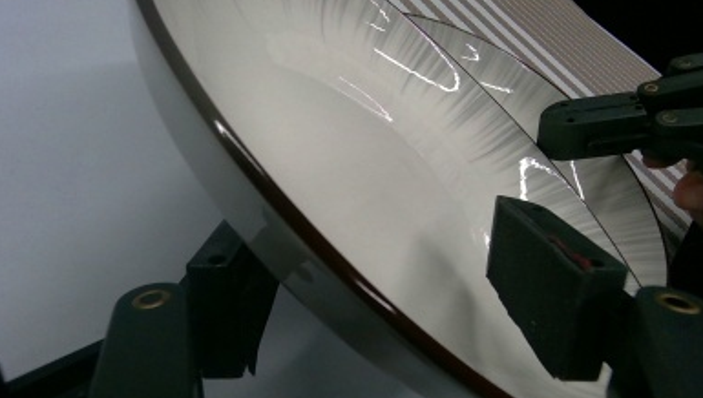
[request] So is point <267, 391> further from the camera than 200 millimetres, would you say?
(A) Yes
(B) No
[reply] B
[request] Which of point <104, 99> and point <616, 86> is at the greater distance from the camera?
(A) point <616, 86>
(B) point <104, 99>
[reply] A
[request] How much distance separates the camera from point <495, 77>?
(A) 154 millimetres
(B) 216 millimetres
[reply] B
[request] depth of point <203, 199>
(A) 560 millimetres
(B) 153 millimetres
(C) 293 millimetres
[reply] B
